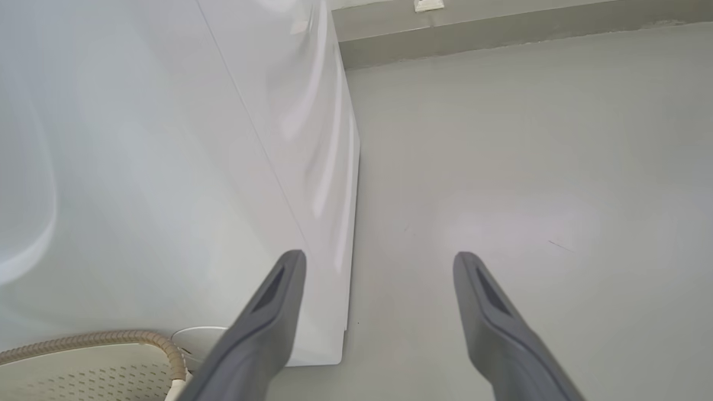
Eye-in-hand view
Measured from the camera, the raised grey ledge at (x=567, y=11) is 32.1 inches away.
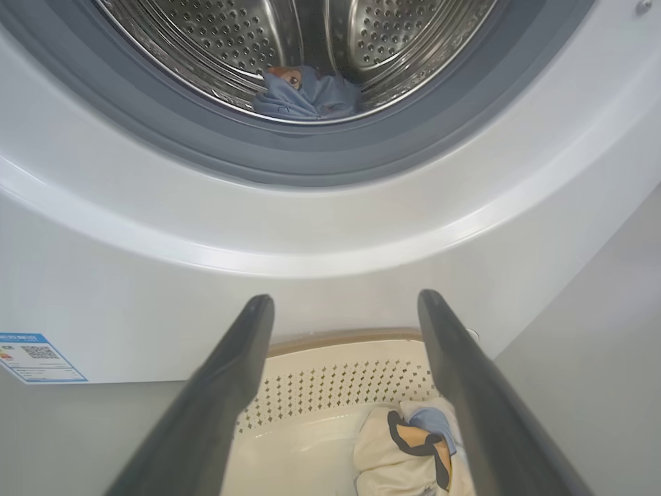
Measured from the camera, the steel drum at (x=224, y=34) is 17.8 inches away.
